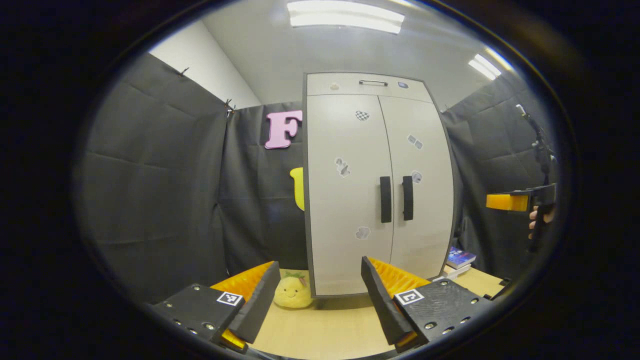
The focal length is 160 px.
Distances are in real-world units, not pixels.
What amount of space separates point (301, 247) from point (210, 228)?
63.6 centimetres

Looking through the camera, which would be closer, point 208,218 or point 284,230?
point 208,218

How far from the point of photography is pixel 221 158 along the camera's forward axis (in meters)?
1.019

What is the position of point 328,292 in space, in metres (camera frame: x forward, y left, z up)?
(0.481, -0.039, -0.481)

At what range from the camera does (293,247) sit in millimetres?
1028

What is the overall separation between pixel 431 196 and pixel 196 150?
1.242 metres

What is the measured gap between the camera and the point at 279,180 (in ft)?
3.501

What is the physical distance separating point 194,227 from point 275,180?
25.48 inches

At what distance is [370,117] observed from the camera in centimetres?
51.0

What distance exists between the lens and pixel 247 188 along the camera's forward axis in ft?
3.379

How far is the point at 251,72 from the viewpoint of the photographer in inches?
66.94

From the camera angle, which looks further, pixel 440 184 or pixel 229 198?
pixel 229 198

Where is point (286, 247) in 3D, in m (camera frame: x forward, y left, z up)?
(1.027, 0.224, -0.516)

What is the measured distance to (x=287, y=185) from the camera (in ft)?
3.495

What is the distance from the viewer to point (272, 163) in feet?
3.538

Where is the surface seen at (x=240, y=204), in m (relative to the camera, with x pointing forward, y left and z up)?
(1.011, 0.542, -0.171)

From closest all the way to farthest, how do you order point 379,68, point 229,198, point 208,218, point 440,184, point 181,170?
point 440,184 → point 181,170 → point 208,218 → point 229,198 → point 379,68

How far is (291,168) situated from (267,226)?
0.490m

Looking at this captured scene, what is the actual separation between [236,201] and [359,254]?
2.926 feet

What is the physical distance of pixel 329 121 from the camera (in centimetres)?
51.9

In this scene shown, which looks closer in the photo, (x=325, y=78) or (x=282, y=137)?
(x=325, y=78)

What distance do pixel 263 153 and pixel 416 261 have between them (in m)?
1.150

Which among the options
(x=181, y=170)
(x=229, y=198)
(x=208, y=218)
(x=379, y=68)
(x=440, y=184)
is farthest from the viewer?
(x=379, y=68)
